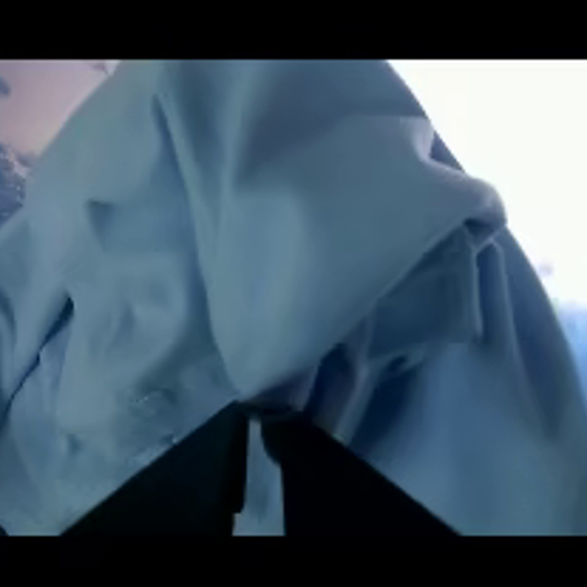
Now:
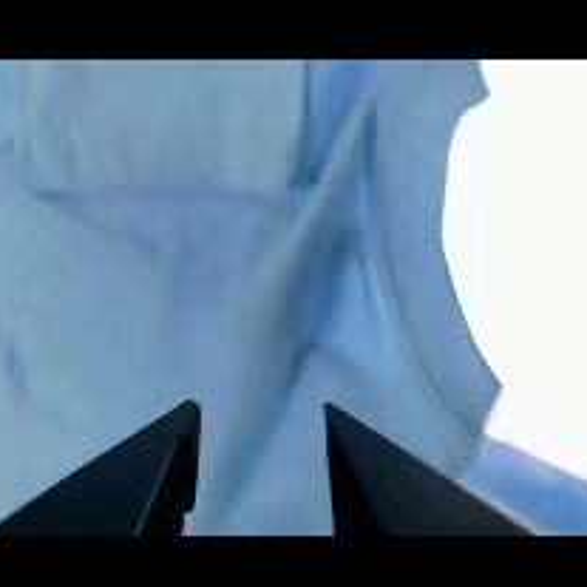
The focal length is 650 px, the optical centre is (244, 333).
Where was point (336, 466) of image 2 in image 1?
on the gripper
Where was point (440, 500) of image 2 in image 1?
on the gripper
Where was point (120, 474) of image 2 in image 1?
on the gripper
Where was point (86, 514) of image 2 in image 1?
on the gripper
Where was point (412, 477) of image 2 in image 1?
on the gripper
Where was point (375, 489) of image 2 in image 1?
on the gripper
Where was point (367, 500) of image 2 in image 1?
on the gripper
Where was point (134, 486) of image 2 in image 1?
on the gripper
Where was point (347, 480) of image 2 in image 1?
on the gripper
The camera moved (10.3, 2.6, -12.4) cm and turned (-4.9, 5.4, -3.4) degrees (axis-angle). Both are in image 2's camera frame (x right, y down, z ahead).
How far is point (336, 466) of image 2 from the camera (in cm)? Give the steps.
Same point in image 1: it moves with the camera, so can't triangulate
Depth by eye: about 14.7 cm
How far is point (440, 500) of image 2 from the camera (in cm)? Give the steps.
Same point in image 1: it moves with the camera, so can't triangulate
Depth by eye: about 10.9 cm
